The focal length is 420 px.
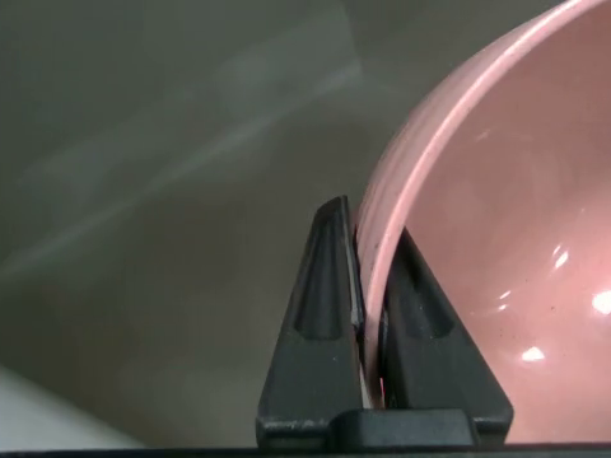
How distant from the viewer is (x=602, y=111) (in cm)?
12.3

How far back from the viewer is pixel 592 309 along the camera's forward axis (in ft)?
0.50

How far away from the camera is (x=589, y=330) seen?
15.2 cm

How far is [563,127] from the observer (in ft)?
0.41

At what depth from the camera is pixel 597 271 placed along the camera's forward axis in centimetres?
15.1

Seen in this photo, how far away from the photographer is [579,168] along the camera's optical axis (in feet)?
0.45

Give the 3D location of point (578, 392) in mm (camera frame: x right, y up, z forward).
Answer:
(99, -60, 147)

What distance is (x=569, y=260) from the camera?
15.3cm

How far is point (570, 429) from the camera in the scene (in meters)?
0.14

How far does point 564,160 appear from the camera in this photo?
13.5 centimetres
